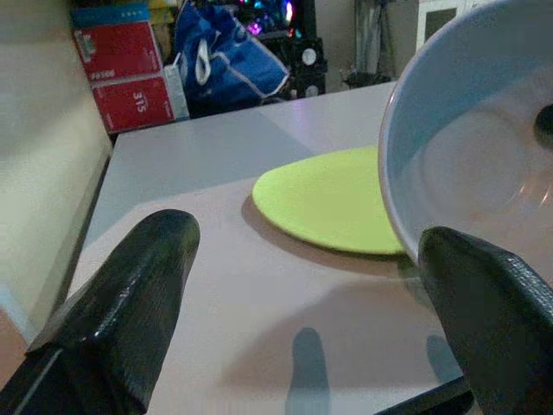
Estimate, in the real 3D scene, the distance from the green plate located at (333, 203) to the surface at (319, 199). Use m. 0.017
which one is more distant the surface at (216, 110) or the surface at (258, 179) surface at (216, 110)
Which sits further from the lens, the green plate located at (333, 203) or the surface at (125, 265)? green plate located at (333, 203)
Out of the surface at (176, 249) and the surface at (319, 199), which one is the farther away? surface at (319, 199)
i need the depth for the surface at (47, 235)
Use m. 0.340
